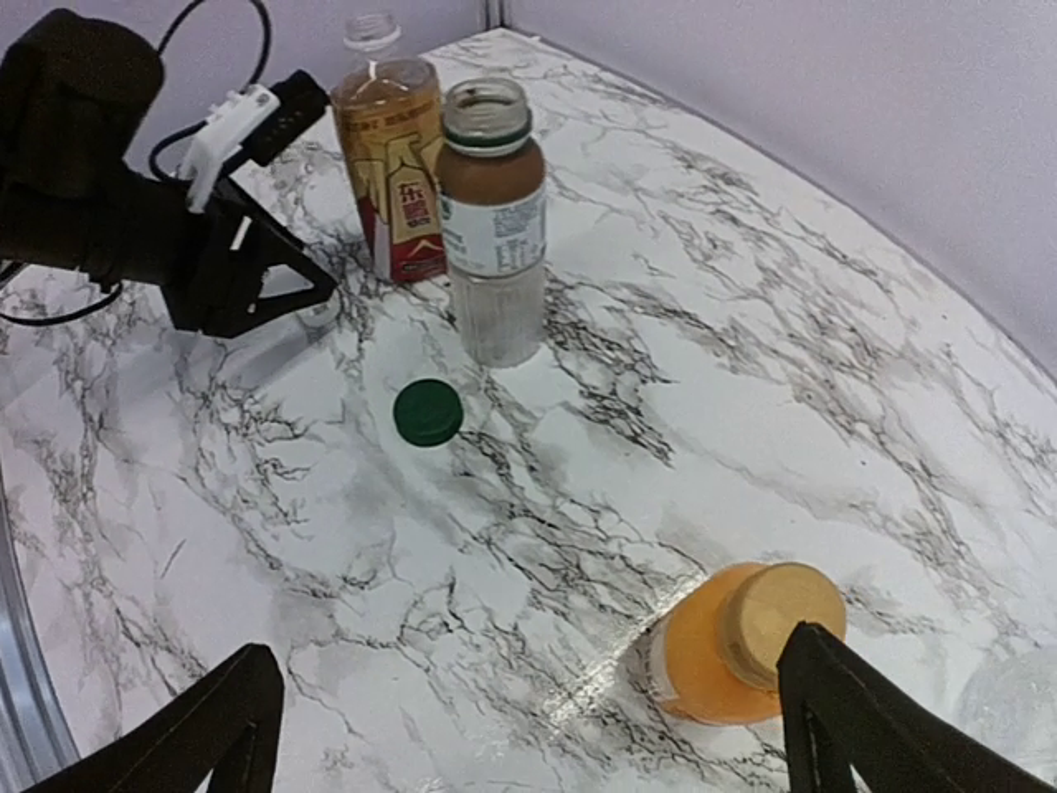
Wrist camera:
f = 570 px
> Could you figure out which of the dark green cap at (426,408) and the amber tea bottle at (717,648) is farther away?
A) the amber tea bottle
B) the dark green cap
B) the dark green cap
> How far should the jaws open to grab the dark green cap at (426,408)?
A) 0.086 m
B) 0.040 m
B) 0.040 m
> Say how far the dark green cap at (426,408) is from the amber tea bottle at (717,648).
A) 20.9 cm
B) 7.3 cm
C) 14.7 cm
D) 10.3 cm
A) 20.9 cm
